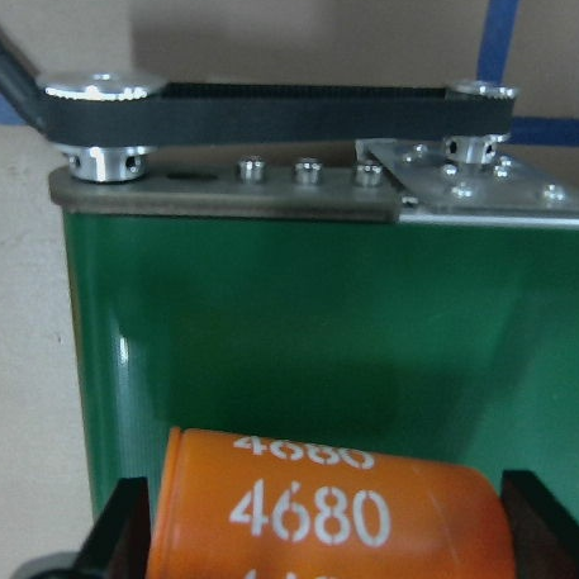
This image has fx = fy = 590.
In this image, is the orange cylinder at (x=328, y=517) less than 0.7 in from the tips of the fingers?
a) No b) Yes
a
